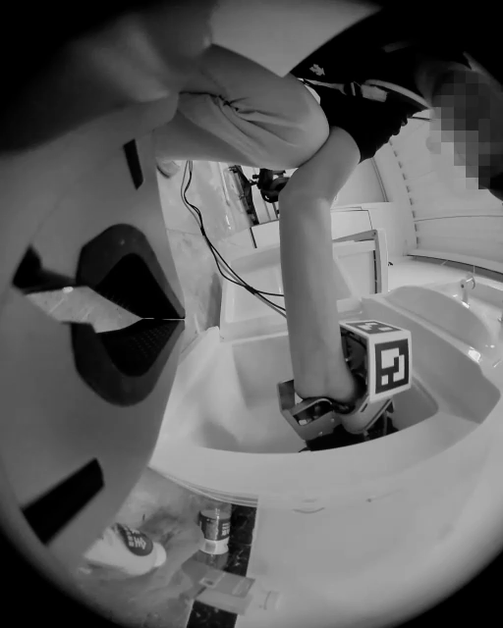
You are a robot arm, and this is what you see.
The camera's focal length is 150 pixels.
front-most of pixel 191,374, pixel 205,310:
pixel 191,374
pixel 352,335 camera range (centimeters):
15.0
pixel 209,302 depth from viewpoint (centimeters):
43.6
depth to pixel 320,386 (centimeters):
14.0
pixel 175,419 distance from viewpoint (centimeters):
16.4
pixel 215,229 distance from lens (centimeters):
61.1
